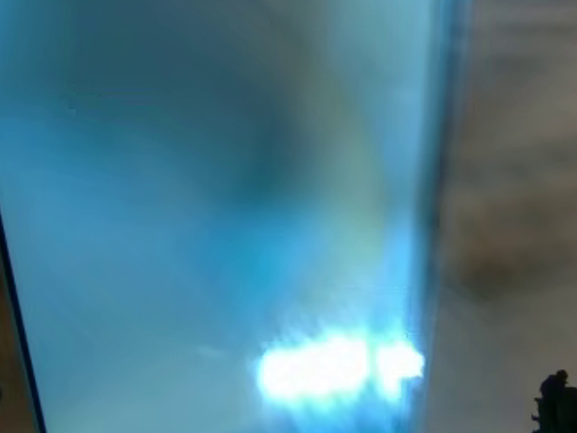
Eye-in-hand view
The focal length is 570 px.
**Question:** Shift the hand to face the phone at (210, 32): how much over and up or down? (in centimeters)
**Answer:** Translate 0.9 centimeters left and 5.7 centimeters up.

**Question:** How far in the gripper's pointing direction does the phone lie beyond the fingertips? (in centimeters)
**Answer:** The phone is 2.3 centimeters ahead.

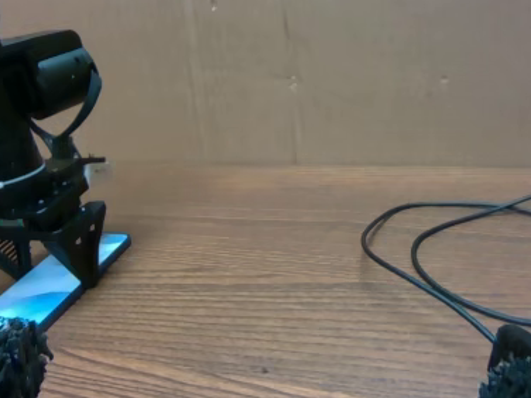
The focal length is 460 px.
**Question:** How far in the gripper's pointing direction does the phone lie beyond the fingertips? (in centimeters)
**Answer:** The phone is 25.7 centimeters ahead.

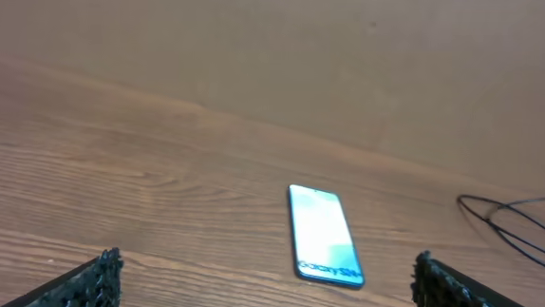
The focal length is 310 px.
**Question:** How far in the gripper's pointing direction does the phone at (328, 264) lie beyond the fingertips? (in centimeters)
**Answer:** The phone is 17.7 centimeters ahead.

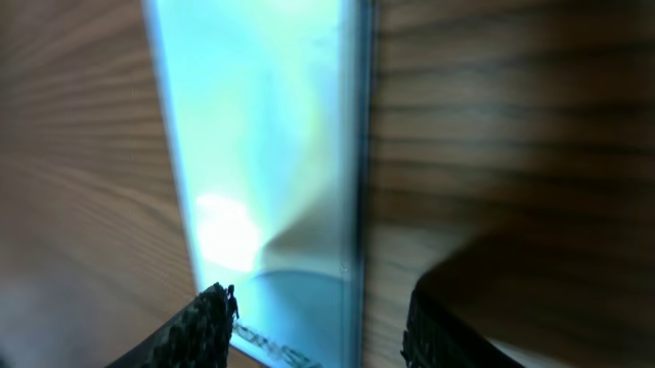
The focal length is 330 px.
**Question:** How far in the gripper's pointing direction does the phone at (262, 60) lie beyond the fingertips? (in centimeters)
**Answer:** The phone is 3.0 centimeters ahead.

